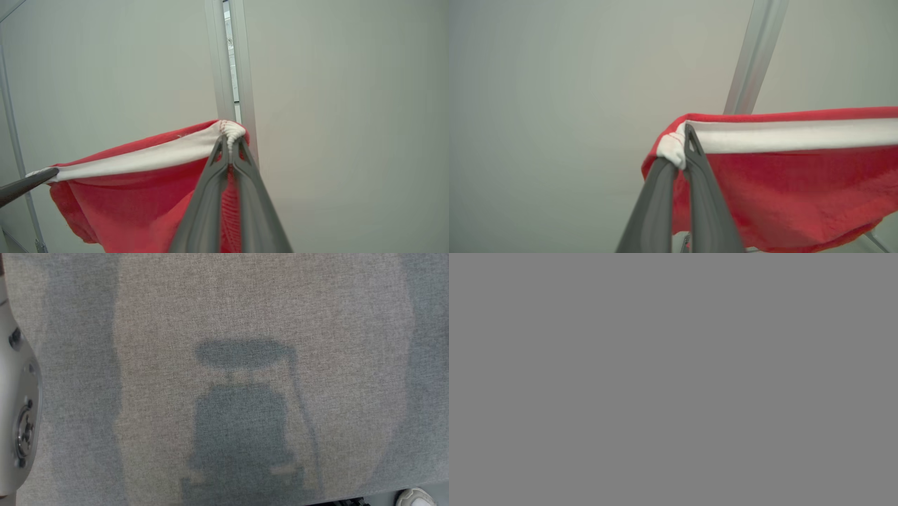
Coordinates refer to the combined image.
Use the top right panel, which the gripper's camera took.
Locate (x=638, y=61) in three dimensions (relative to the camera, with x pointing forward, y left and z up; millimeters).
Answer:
(274, 57, 95)

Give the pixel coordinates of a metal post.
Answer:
(754,60)

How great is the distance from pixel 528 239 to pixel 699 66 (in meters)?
0.54

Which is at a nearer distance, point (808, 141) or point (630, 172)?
point (808, 141)

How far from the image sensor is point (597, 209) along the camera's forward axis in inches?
14.97

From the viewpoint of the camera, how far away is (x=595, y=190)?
14.15 inches

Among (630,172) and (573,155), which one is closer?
(573,155)

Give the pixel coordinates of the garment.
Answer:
[786, 183]

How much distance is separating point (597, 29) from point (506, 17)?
0.12 metres

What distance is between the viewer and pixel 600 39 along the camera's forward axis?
0.25 meters

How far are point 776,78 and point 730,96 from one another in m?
0.10

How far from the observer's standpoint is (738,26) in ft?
0.93

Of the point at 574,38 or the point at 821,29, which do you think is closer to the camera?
the point at 574,38

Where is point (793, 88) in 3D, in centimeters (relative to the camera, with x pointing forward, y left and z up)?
(36.4, -26.1, 7.0)

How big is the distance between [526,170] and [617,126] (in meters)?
0.19

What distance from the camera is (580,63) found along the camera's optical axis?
258 millimetres

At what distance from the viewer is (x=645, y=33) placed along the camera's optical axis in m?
0.26

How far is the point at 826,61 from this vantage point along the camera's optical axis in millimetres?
355

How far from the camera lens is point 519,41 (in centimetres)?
22.9
